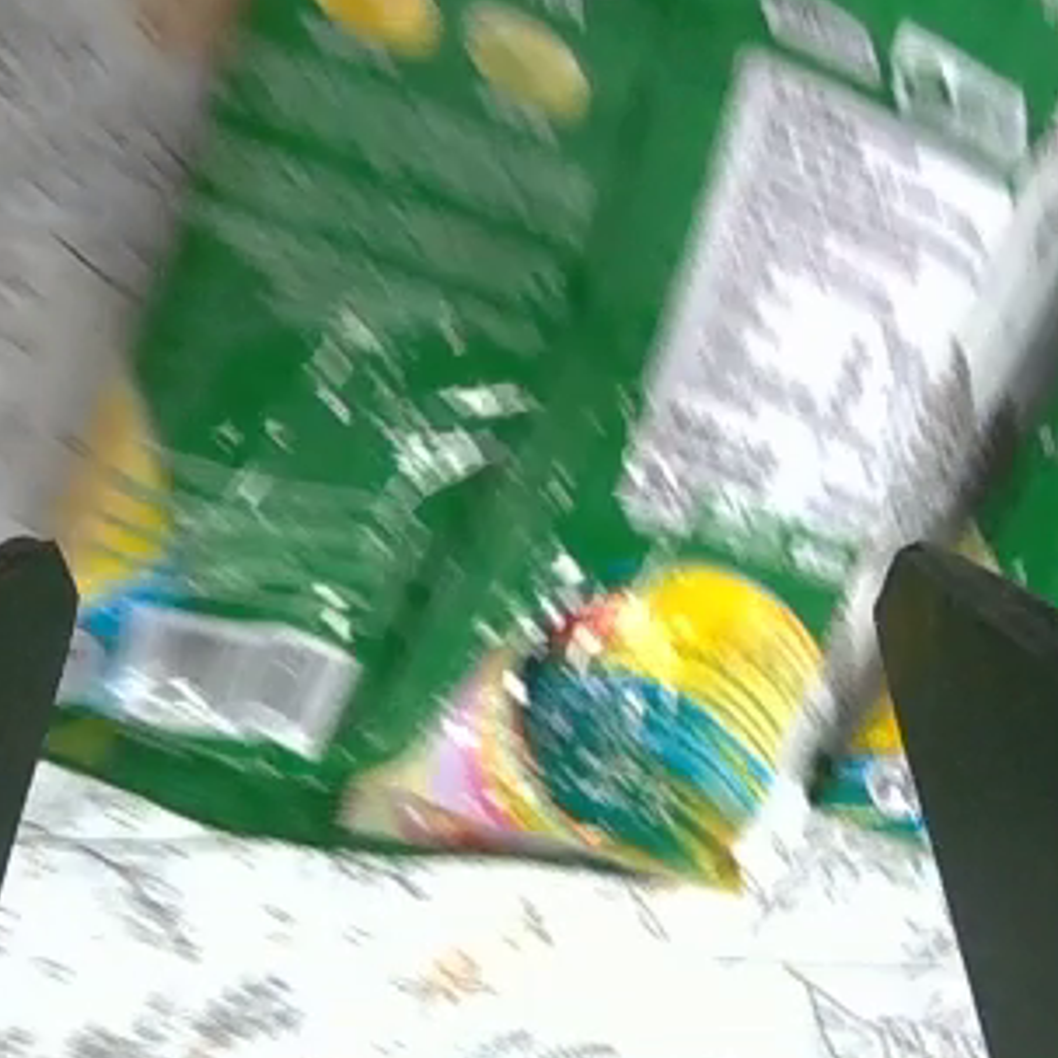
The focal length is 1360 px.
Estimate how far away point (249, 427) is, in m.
0.190
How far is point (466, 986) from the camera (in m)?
0.245
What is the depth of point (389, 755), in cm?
21.0
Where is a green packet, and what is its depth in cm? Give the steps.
Position in the image: (570, 1)
Edges: (204, 161), (901, 451)
Apparent size = √((901 − 204)² + (451 − 161)²) = 755 px
Physical size ≈ 11.8 cm
Depth = focal length × physical size ÷ apparent size = 1360 × 11.8 ÷ 755 = 21.3 cm
